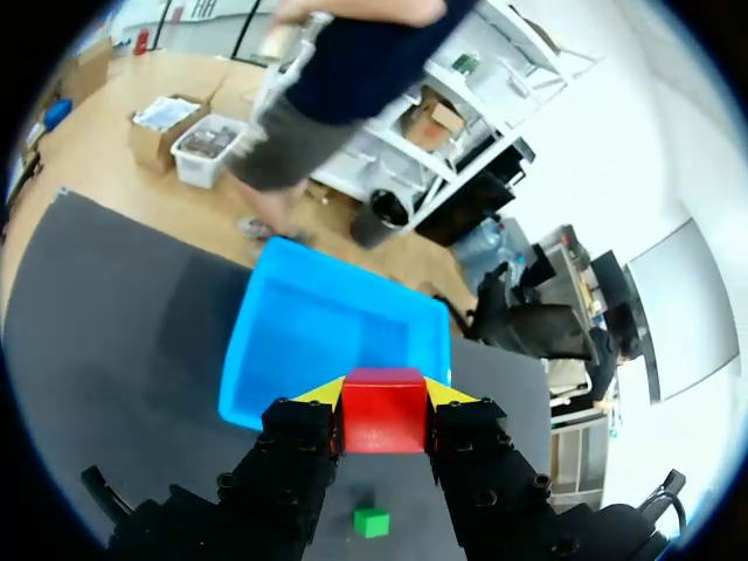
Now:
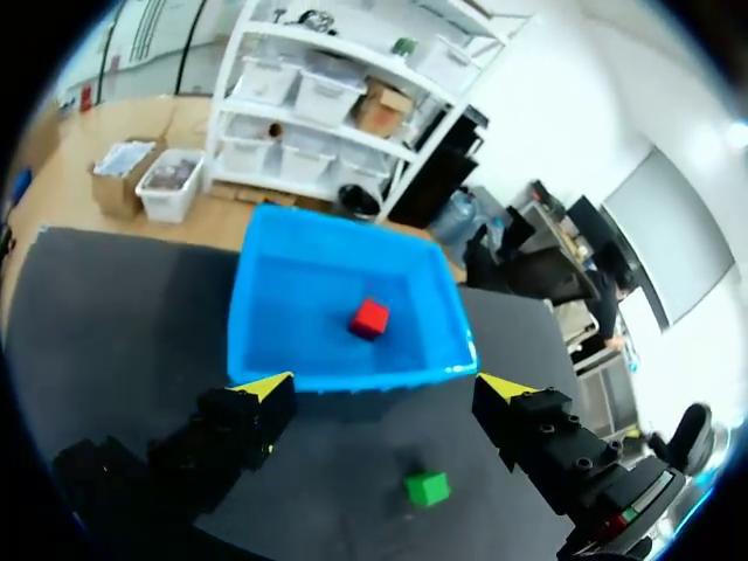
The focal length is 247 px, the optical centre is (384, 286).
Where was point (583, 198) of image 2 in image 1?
[610, 253]
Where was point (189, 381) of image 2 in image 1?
[183, 389]
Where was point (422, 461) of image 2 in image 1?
[373, 498]
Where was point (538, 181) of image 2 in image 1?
[570, 226]
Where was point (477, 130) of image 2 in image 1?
[522, 163]
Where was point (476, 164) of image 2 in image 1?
[513, 196]
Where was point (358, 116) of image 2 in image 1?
[406, 124]
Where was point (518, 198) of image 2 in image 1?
[546, 238]
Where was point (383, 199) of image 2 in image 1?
[414, 211]
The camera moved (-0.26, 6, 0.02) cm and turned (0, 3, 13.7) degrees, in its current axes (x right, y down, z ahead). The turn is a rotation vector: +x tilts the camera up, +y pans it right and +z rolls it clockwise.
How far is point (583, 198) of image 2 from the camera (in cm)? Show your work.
Match in image 1: (610, 253)
Lens distortion: too large to triangulate
Estimated depth ≈ 199.2 cm
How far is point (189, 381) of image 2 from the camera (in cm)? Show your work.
Match in image 1: (183, 389)
Lens distortion: too large to triangulate
Estimated depth ≈ 15.2 cm
